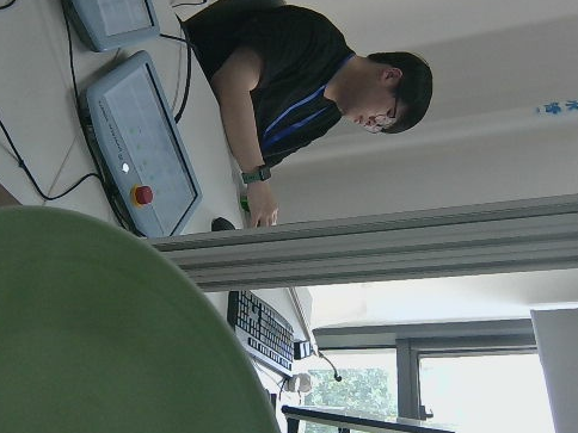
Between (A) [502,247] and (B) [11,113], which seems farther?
(B) [11,113]

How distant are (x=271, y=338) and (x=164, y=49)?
30.47 inches

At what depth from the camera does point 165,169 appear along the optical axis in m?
0.97

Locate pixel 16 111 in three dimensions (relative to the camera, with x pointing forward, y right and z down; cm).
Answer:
(67.3, -33.9, -13.1)

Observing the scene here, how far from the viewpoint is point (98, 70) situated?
860mm

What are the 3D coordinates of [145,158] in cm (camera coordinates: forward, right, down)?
(91.2, -23.9, -9.7)

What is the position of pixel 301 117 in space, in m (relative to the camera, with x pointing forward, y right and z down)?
(1.619, 0.035, -0.287)

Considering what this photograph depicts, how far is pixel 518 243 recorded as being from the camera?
447 mm

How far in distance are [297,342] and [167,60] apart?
97.4 cm

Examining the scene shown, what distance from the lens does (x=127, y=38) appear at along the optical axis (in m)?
0.89

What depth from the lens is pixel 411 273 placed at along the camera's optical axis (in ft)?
1.62

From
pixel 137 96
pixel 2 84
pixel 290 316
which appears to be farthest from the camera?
pixel 290 316

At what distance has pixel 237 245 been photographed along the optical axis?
1.663 feet

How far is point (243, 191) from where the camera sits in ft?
4.70

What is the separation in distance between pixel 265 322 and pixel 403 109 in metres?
0.71

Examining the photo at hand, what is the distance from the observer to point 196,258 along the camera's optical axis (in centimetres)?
51.2

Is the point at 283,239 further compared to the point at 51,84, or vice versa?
the point at 51,84

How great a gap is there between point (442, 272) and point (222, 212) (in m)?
0.84

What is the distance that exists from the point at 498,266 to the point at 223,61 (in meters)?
1.10

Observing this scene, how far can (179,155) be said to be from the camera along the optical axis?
1.03 meters

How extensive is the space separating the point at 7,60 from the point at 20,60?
0.02 metres

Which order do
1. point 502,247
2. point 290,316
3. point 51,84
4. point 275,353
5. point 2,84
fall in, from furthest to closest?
point 290,316 → point 275,353 → point 51,84 → point 2,84 → point 502,247

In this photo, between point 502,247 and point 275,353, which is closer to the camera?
point 502,247
